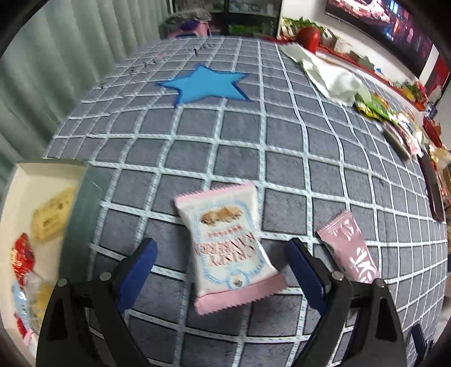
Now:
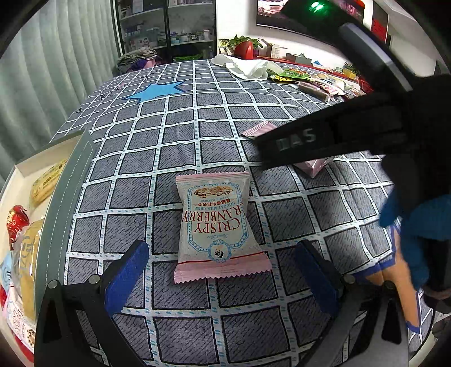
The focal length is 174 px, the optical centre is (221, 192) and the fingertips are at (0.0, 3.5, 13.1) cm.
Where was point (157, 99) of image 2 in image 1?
[205, 106]
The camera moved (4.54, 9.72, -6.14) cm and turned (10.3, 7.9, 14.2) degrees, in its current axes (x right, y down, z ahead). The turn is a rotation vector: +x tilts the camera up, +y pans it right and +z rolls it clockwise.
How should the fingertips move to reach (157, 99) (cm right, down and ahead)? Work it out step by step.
Same point in image 1: (205, 106)
Lens distortion: too large to triangulate
Estimated depth ~ 22.9 cm
Right of the camera ~ -9.9 cm
Down from the camera ~ -14.5 cm
From the fingertips = (right, down, depth) - fingertips = (-9.9, -14.5, 22.9) - (0.0, 3.5, 13.1) = (-9.9, -18.0, 9.8) cm
Would the fingertips close on that exact spot? no
